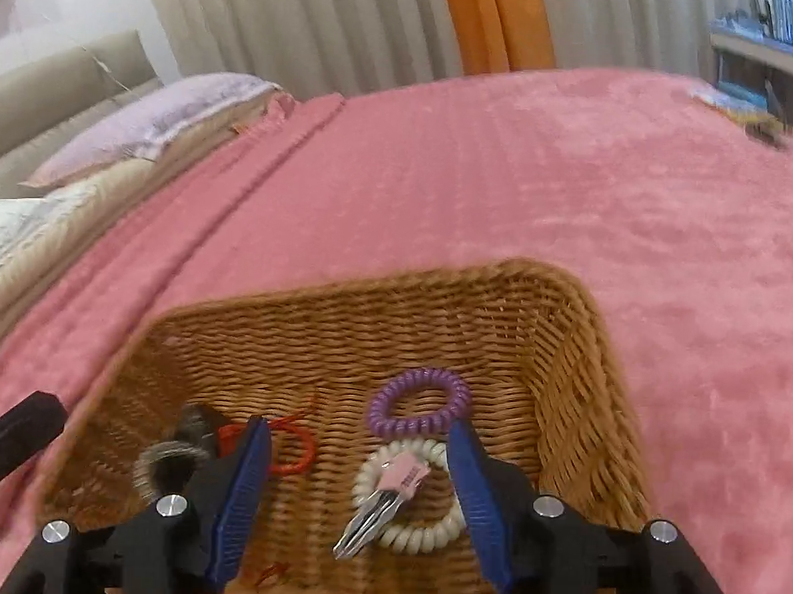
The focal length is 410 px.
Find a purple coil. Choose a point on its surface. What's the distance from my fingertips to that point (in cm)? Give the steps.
Where the fingertips would meet: at (365, 441), depth ~ 12.9 cm
Purple coil: at (387, 425), depth ~ 19.0 cm
Ahead = object depth - fingertip depth = 19.0 - 12.9 = 6.1 cm
Right of the fingertips ~ 1.1 cm
Down from the fingertips ~ 0.9 cm
Distance = sqrt(ahead**2 + right**2 + down**2) = sqrt(6.1**2 + 1.1**2 + 0.9**2) = 6.3 cm
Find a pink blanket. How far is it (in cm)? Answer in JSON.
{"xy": [628, 173], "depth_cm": 36.8}
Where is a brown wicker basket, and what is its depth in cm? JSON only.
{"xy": [520, 329], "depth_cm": 20.8}
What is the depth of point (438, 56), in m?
1.469
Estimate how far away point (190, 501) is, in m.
0.078
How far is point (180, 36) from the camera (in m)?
1.585
